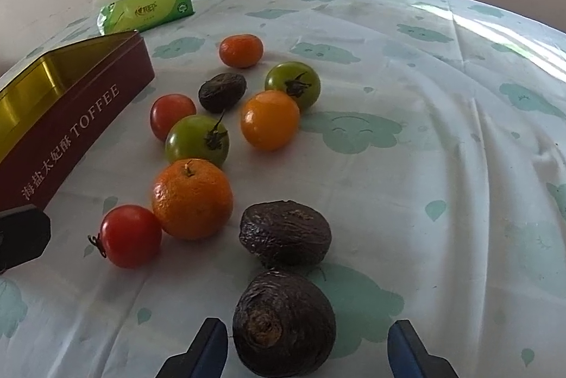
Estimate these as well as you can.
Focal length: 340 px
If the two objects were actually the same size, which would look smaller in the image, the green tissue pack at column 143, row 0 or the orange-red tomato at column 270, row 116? the green tissue pack
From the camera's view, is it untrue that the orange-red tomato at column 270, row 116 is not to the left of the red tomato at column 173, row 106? no
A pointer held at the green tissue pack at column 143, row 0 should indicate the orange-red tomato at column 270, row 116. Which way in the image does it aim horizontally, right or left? right
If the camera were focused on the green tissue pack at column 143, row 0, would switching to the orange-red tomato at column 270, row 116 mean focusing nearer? yes
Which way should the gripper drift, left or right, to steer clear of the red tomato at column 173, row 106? right
